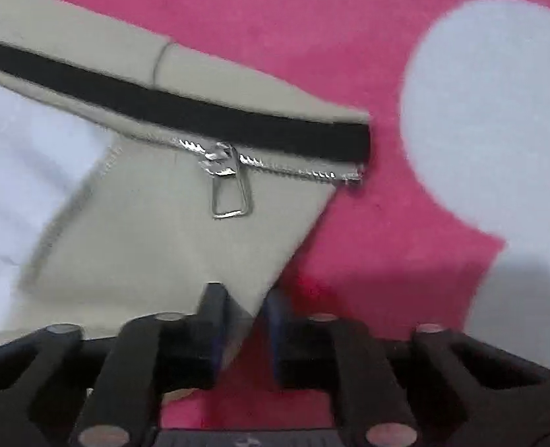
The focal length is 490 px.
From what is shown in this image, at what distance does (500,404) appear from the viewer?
62 mm

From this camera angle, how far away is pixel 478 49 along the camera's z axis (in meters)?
0.185

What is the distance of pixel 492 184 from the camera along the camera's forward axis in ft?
0.593

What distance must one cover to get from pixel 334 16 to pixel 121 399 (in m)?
0.174

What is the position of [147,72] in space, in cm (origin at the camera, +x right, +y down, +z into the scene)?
(-4.4, -5.2, 15.9)

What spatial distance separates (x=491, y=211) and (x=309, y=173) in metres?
0.076

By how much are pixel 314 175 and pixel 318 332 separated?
0.268 ft

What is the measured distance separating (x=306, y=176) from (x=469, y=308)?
83 mm

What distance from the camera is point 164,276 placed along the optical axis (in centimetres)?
16.2

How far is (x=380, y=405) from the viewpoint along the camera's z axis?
2.63 inches

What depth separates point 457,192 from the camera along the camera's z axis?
0.594 ft

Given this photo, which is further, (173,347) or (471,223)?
(471,223)

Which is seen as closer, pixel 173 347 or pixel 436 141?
pixel 173 347

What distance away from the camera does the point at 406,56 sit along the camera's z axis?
0.615 ft

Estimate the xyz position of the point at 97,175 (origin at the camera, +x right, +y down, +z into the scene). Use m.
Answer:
(-0.063, -0.017, 0.165)

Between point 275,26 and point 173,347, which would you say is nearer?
point 173,347

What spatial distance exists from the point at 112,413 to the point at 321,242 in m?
0.125

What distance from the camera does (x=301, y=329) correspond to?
9.6cm

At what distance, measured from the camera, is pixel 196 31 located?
0.192 metres

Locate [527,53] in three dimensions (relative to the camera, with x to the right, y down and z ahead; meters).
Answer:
(0.112, -0.071, 0.183)
